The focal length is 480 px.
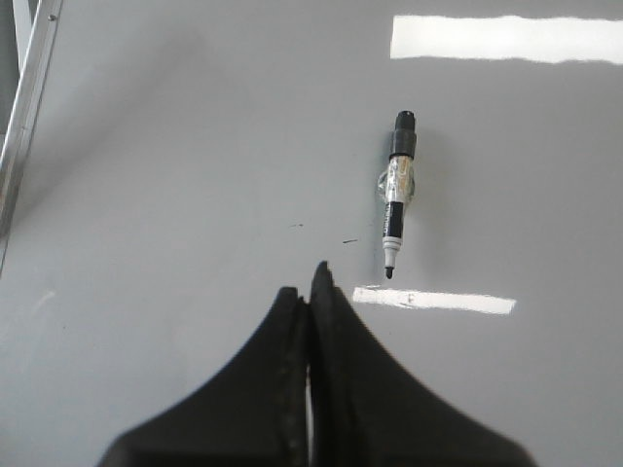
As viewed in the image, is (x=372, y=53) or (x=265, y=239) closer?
(x=265, y=239)

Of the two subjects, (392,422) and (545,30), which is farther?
(545,30)

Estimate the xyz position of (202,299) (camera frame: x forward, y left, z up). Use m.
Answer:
(0.371, 0.085, -0.068)

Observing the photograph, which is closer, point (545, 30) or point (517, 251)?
point (517, 251)

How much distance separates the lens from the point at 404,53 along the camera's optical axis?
42.6cm

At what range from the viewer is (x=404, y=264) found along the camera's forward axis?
1.236ft

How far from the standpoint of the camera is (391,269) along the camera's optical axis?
352 mm

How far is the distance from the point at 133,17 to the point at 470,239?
357 millimetres

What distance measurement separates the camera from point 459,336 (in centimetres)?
36.1

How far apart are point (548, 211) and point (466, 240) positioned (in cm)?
7.1

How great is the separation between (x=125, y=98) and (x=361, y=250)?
0.798 feet

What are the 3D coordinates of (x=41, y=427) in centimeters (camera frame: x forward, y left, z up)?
(34.7, 19.6, -15.6)

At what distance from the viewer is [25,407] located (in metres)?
0.351

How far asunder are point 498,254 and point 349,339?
0.317 meters

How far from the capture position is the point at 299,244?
381 mm

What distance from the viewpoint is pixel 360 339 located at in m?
0.094

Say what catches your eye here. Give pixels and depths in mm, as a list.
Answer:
- marker (399, 186): 366 mm

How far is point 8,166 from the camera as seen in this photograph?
400mm
